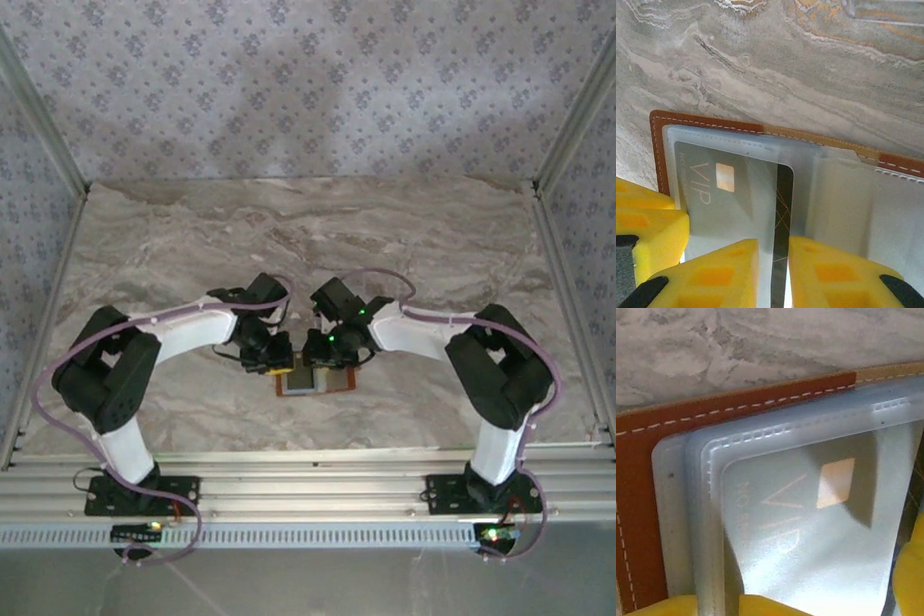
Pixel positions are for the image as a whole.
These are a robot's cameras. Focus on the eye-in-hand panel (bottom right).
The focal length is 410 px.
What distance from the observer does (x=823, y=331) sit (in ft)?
0.28

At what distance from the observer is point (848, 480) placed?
0.09 meters

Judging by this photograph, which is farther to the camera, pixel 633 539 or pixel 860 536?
pixel 860 536

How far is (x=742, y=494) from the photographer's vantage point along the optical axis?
0.08 m

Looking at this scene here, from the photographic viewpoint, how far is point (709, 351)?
7.5cm

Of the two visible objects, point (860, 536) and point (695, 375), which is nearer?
point (695, 375)

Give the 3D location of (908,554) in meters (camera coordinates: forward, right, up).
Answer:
(0.096, 0.031, -0.021)

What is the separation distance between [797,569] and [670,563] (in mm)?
32

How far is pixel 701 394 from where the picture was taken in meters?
0.08

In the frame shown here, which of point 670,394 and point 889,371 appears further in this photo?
point 889,371

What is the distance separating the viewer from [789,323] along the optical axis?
0.08 m

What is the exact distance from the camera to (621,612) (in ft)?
0.28

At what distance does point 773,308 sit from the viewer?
0.08 m

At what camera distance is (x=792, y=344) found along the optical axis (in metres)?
0.08

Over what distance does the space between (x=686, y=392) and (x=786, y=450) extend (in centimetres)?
2.2

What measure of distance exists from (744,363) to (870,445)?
0.108 ft

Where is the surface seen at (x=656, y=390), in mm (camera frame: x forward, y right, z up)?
(73, -21, 13)

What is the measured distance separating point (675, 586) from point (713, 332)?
0.169 ft

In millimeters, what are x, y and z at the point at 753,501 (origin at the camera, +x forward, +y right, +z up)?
(82, -4, -8)

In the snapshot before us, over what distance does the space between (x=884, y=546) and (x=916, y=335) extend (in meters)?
0.05
